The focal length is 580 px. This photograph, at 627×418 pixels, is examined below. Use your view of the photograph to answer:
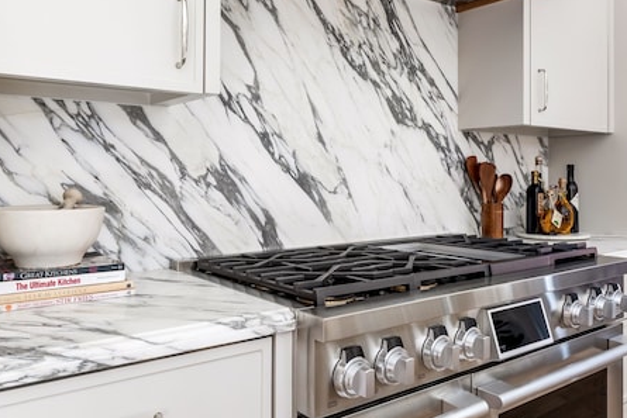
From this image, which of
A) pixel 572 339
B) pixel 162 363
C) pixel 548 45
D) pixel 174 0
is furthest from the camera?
pixel 548 45

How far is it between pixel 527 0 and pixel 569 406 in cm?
138

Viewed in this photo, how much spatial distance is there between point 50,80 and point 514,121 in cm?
158

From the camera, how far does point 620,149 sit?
2377 mm

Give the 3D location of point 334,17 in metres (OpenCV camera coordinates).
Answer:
(0.07, -0.64, 1.91)

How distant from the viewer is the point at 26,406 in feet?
2.79

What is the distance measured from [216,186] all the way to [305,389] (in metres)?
0.75

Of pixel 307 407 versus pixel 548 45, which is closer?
pixel 307 407

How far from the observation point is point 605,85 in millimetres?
2351

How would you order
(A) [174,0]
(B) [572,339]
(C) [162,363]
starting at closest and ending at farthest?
(C) [162,363], (A) [174,0], (B) [572,339]

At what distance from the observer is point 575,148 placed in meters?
2.55

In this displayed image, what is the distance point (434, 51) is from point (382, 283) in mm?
1321

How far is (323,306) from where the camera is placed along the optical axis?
3.62 feet

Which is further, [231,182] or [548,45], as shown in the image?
[548,45]

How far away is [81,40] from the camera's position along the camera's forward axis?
1.13m

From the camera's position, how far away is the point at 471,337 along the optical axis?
1257mm

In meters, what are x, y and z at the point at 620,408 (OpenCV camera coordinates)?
(0.96, 0.62, 1.79)

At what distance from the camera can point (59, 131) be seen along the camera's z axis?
1.42 meters

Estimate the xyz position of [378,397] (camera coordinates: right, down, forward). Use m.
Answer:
(0.13, 0.37, 1.14)

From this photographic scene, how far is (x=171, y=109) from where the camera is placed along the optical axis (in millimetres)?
1586

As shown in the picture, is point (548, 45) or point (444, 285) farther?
point (548, 45)

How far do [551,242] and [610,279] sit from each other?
48 cm

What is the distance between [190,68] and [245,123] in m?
0.46
